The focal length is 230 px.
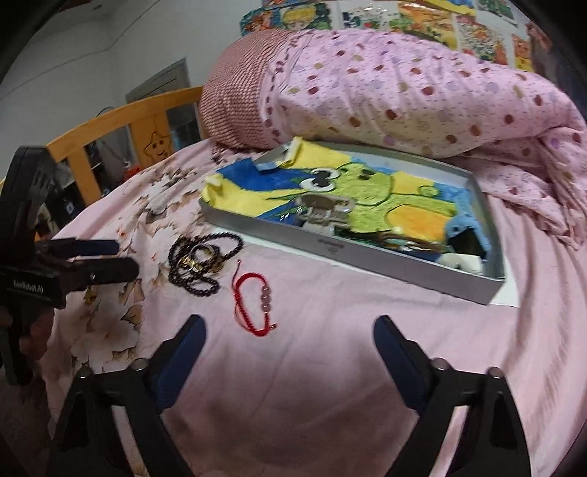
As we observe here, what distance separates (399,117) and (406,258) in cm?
24.1

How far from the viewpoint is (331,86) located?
0.287 meters

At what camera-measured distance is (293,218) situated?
261mm

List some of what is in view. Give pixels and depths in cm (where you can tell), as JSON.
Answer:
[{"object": "bed rail", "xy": [110, 121]}, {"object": "red cord bracelet", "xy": [255, 297]}, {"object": "tray", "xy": [352, 257], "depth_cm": 19.0}]

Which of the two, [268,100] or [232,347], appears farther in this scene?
[268,100]

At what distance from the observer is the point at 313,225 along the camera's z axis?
22.2 cm

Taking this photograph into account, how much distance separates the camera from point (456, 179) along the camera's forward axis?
0.907 feet

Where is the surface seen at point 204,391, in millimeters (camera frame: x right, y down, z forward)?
(-57, 91, 125)

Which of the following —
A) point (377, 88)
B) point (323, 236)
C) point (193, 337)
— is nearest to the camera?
point (193, 337)

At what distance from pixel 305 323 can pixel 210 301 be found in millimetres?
83

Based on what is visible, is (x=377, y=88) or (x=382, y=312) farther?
(x=377, y=88)

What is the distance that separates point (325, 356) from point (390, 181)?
0.278 m

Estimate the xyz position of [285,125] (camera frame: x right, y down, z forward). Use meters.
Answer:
(-0.007, -0.242, 0.368)

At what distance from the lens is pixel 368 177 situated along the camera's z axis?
32.4 cm

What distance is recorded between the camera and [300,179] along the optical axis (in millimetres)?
342

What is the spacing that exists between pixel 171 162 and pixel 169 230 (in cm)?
28.4

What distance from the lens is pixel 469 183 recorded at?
258 millimetres

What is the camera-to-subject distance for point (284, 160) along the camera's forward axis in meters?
0.382
